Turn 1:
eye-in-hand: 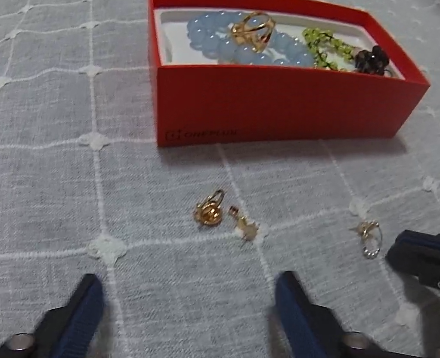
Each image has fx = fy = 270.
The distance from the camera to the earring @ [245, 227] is 15.0 centimeters.
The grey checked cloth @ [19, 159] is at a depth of 14.9 centimeters.
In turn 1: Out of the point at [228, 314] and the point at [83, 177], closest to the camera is the point at [228, 314].
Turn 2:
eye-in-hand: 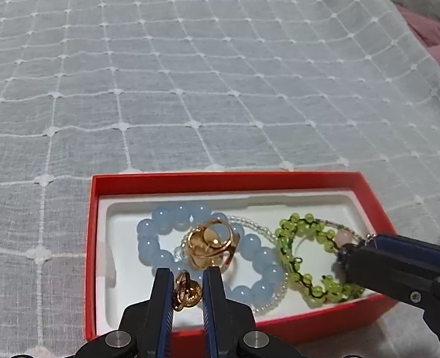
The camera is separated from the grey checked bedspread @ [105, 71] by 36.4 centimeters.
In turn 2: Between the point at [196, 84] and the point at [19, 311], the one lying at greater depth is the point at [196, 84].
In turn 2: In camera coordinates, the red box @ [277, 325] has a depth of 12.8 centimeters.
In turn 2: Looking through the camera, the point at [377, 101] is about 45.8 centimeters away.
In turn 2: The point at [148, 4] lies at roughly 54.1 centimeters from the camera.
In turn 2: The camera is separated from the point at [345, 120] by 38.8 centimeters.
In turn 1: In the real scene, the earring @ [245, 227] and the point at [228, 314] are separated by 4.3 centimeters, point to point.
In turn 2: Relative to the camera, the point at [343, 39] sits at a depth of 59.6 centimeters.
